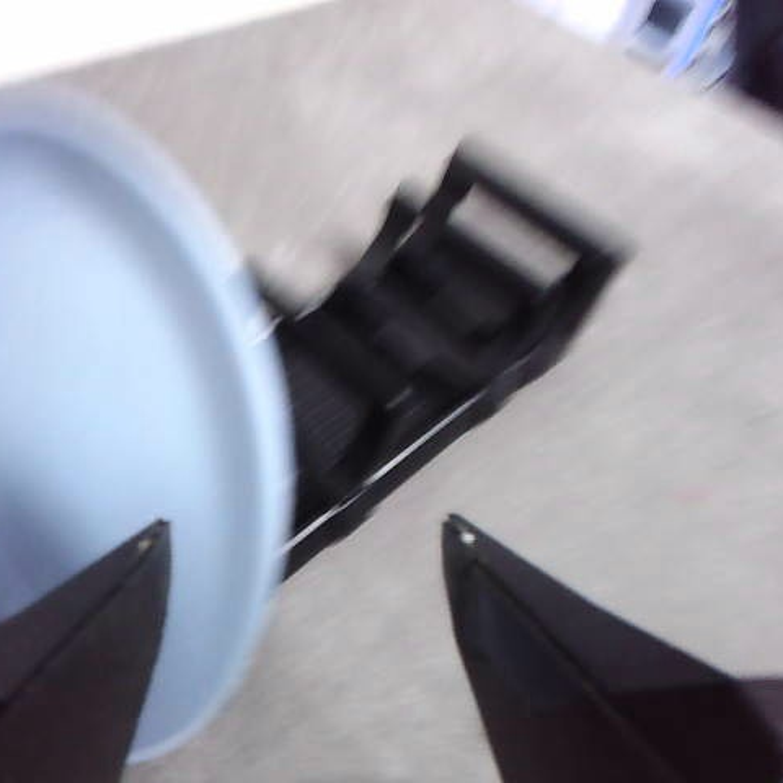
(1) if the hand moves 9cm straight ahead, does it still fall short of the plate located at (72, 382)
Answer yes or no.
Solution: Yes.
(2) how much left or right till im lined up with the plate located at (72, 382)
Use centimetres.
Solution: That's 7.7cm to the left.
